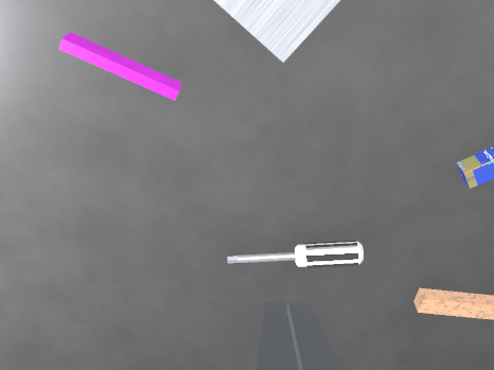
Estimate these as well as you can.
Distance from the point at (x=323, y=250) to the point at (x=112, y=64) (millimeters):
241
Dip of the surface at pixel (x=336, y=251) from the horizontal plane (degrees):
52
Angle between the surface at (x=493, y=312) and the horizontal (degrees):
1
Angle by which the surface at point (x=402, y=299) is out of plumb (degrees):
90
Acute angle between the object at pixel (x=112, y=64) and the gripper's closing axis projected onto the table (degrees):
24
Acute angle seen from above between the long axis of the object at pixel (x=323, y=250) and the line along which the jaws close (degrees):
6
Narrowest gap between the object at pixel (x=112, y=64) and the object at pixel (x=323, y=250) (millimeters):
161
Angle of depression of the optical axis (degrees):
59
